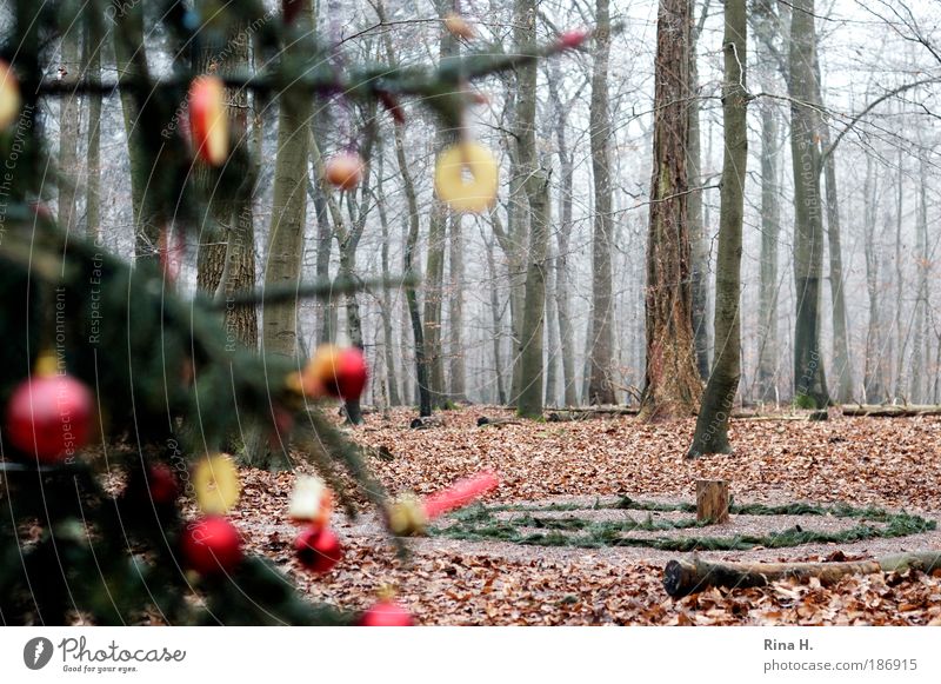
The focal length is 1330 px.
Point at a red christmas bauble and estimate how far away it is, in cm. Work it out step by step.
Pixel: (49, 417)
Opposite edges: (15, 446), (85, 386)
Size in pixels = sqrt((85 - 15)^2 + (446 - 386)^2) = 92 px
Physical size ≈ 6.0 cm
Distance = focal length * physical size / size in pixels = 1330 * 6.0 / 92 = 86.7 cm
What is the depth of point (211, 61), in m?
1.007
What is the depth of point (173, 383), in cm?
84.8
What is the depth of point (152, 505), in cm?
89.0
